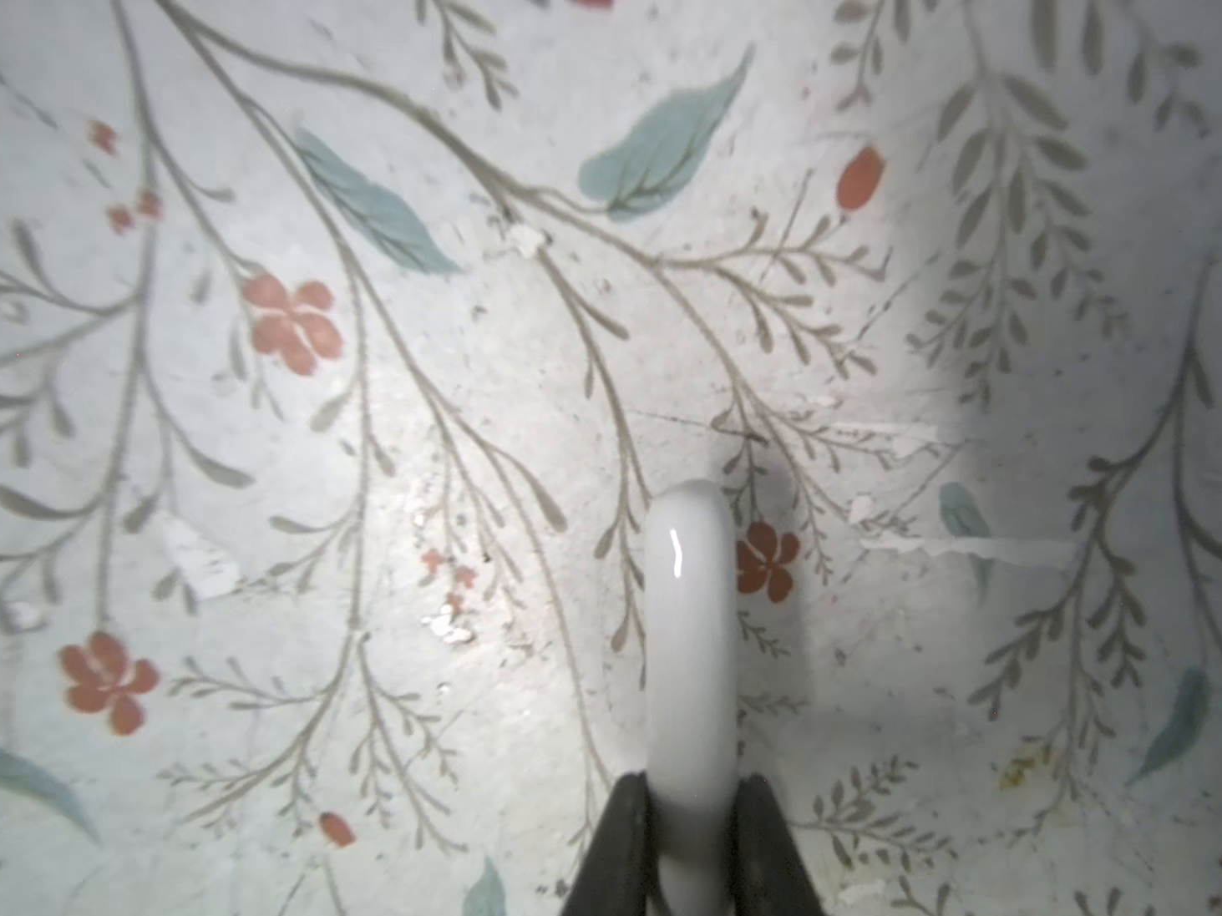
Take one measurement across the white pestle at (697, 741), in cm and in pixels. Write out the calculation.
True span ≈ 1.3 cm
Edges: (647, 741), (737, 741)
Apparent span = 737 - 647 = 90 px
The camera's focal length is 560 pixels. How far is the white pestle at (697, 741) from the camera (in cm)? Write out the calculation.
Depth = focal length × true span / apparent span = 560 × 1.3 / 90 = 8.1 cm
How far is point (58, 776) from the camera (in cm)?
10.8
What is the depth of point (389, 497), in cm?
9.9
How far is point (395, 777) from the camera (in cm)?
11.2
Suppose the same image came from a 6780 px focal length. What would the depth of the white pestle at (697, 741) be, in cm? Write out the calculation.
Depth = focal length × true span / apparent span = 6780 × 1.3 / 90 = 97.9 cm
